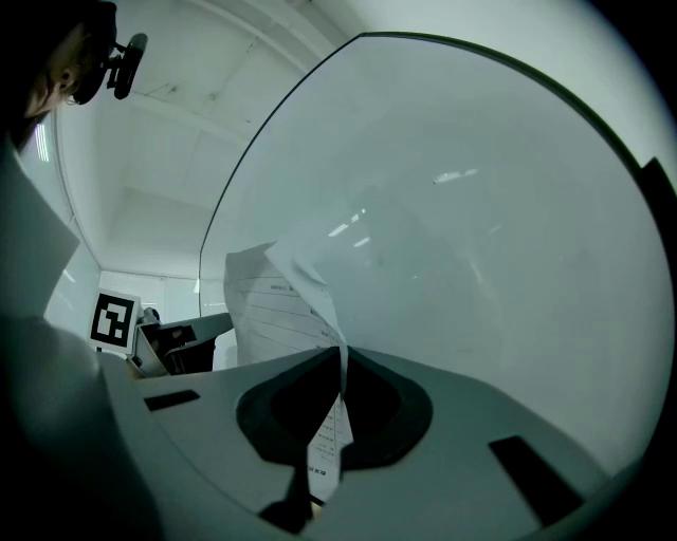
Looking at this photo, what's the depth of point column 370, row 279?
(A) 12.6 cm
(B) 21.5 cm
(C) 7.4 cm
A
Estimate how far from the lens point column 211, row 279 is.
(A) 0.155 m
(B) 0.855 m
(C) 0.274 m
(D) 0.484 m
D
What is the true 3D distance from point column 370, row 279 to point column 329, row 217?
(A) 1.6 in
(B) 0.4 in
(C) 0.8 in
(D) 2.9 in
D
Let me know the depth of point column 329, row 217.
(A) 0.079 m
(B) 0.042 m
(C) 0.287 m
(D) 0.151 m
D
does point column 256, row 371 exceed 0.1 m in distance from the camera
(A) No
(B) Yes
A
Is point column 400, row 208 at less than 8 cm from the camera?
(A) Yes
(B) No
B
